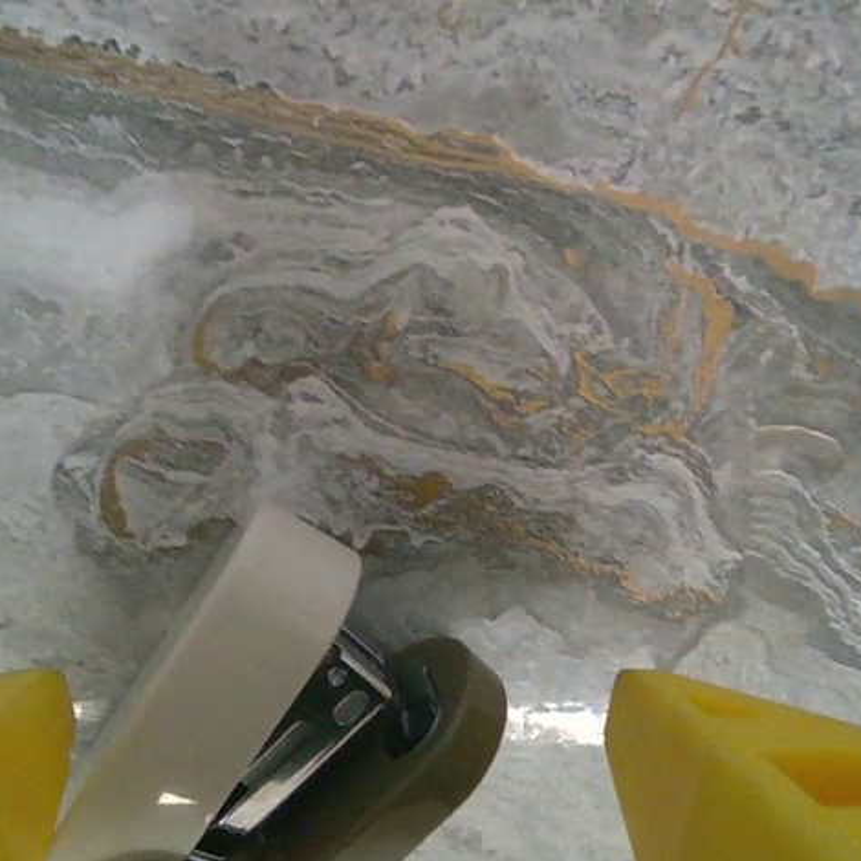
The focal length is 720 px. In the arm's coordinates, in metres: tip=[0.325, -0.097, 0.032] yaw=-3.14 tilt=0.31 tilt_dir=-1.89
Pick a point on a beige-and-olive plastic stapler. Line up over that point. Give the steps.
Beige-and-olive plastic stapler: pixel (270, 750)
Going straight down, the gripper lands at: (339, 707)
Offset right in the image ≈ -0.009 m
Offset up in the image ≈ -0.006 m
Image right, in the arm's axes = (cos(yaw), sin(yaw)) = (cos(-3.14), sin(-3.14)) = (-1.000, -0.002)
Image up, in the arm's axes = (-sin(yaw), cos(yaw)) = (0.002, -1.000)
Move = offset right × image right + offset up × image up = -0.009 × (-1.000, -0.002) + (-0.006) × (0.002, -1.000) = (0.009, 0.006) m
New position = tip + move = (0.325, -0.097) + (0.009, 0.006) = (0.334, -0.091) m
Distance to move = √(0.009² + 0.006²) = 0.011 m
Lined up before the move (within 0.02 m)? 0.011 < 0.02, so yes
